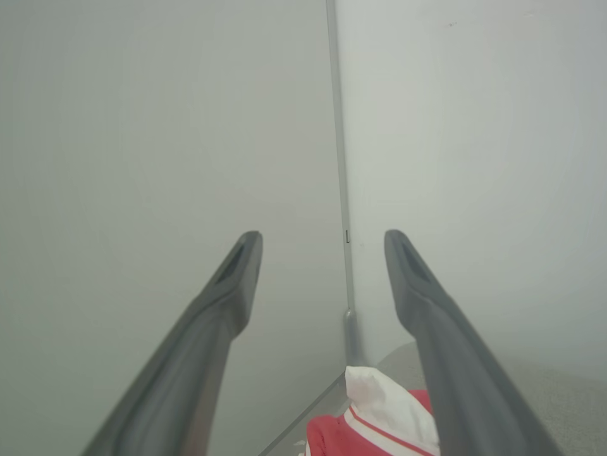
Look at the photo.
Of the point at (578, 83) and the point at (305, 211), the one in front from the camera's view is the point at (578, 83).
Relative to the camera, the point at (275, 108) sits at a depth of 603 mm.
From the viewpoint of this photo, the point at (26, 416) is 363 mm away.
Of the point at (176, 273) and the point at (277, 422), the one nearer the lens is the point at (176, 273).
